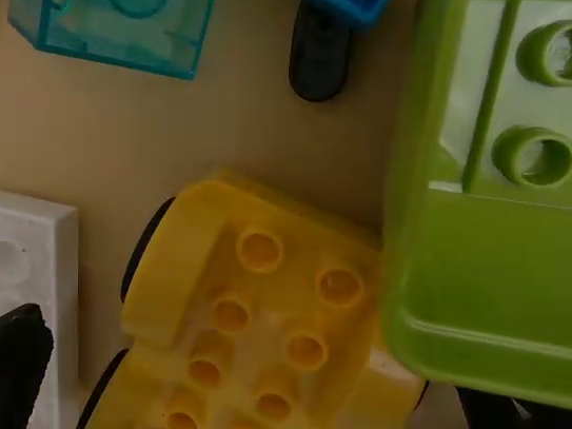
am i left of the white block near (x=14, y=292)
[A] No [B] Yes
A

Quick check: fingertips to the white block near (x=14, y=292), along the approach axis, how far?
0.6 inches

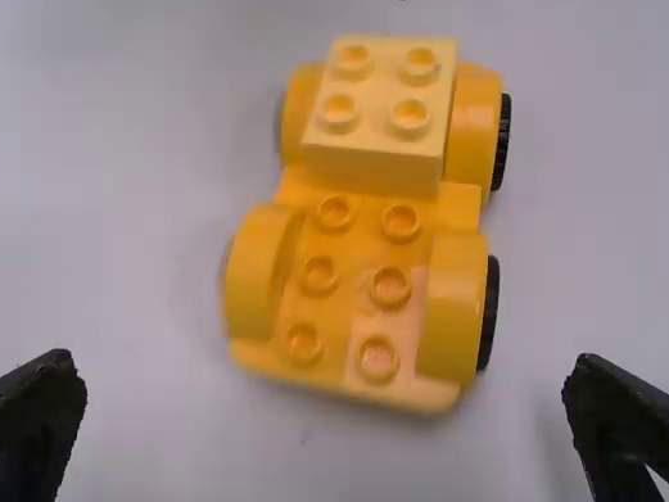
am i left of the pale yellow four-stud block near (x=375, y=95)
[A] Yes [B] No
A

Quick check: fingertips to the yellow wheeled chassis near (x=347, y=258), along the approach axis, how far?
1.2 inches

